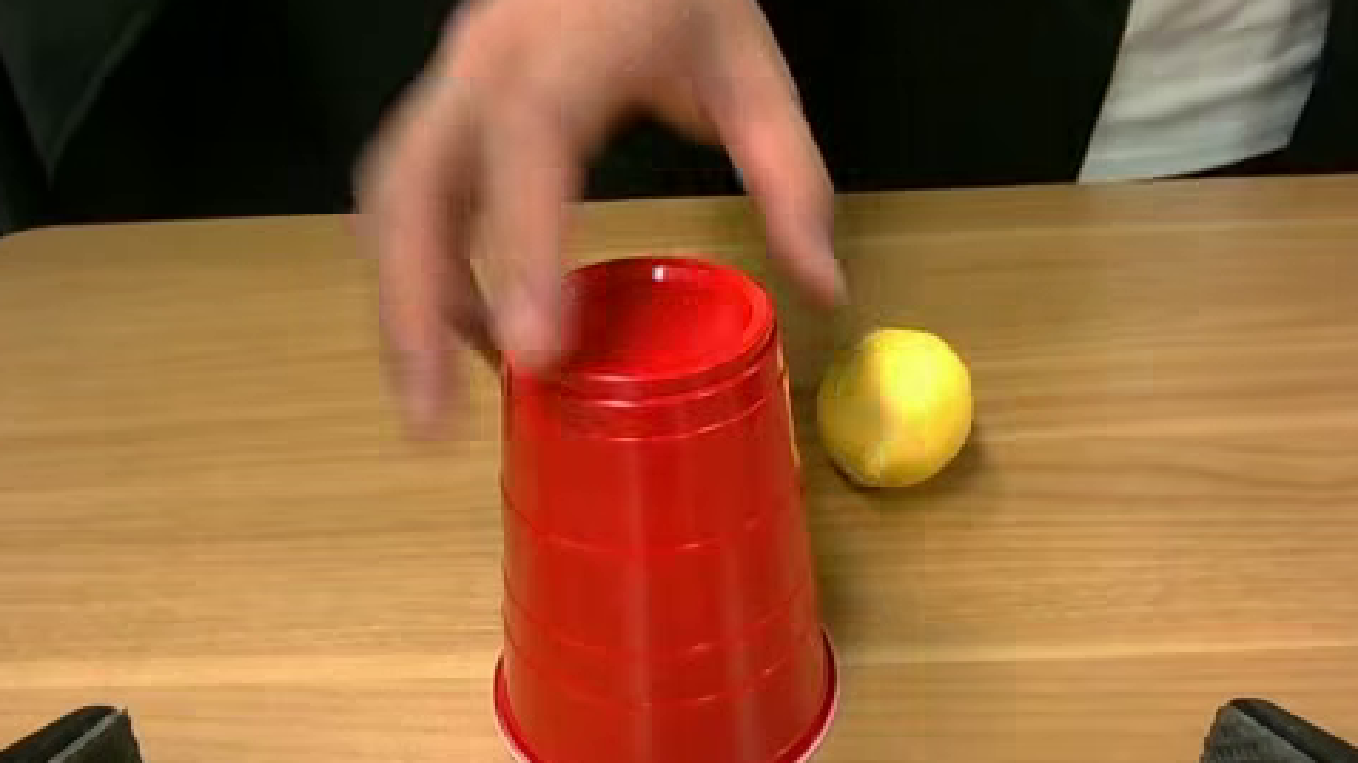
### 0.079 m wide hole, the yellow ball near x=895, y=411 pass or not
yes

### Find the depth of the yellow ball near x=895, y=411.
35.5 cm

